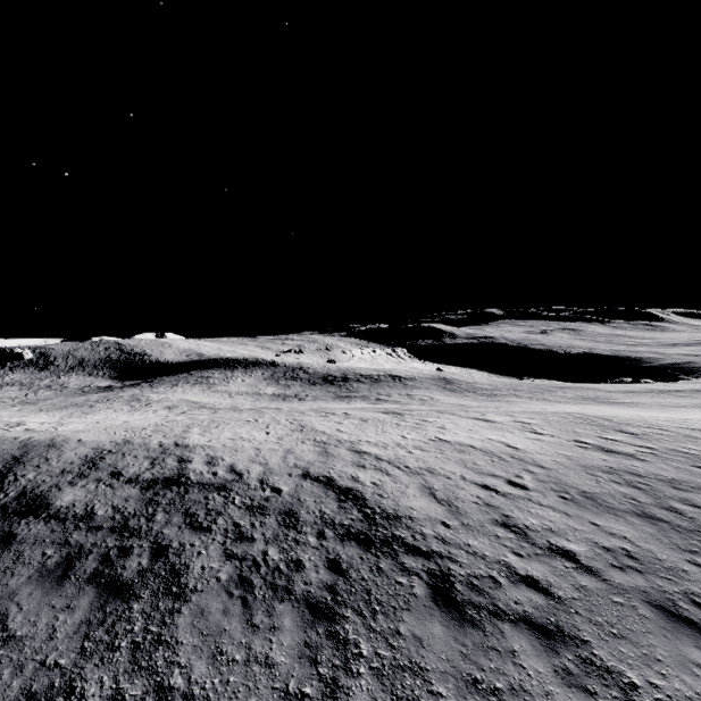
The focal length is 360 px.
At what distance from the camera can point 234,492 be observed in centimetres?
1115

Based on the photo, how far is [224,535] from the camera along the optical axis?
908 centimetres

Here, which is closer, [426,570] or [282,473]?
[426,570]

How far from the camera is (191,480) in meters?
12.0

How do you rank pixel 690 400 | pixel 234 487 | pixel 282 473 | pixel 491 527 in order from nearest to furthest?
1. pixel 491 527
2. pixel 234 487
3. pixel 282 473
4. pixel 690 400

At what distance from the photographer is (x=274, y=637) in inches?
249

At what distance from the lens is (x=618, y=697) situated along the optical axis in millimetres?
5271

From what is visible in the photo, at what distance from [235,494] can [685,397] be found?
5823cm

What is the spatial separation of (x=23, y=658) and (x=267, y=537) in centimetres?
449

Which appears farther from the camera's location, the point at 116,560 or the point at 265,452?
the point at 265,452

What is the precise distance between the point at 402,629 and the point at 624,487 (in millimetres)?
9287

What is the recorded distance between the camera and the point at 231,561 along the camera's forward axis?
8.17m

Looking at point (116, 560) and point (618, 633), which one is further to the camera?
point (116, 560)

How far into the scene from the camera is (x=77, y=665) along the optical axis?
233 inches

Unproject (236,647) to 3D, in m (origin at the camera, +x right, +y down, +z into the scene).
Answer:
(-1.92, 5.06, 6.17)

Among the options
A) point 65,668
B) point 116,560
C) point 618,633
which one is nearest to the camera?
point 65,668

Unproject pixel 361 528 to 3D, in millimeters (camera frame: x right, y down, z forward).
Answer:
(292, 4603, 9277)

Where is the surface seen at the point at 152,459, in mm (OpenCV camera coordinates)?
(-7456, 4189, 13753)

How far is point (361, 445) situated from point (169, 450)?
7792 millimetres

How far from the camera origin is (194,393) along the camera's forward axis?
56.2m

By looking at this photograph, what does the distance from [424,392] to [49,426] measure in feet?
150

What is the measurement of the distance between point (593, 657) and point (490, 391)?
5358 centimetres

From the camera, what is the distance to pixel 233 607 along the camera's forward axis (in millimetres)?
6965
